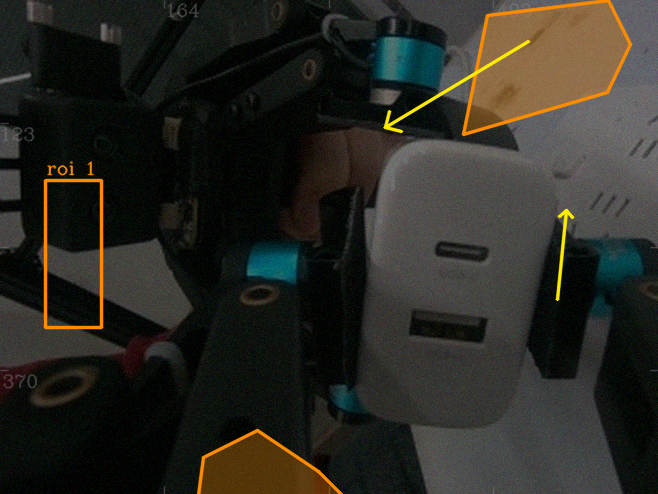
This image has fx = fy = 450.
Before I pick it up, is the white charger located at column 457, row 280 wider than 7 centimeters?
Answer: No.
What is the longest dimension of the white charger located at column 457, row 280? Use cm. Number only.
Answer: 5.7
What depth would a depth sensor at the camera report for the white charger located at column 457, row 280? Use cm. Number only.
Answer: 8.6
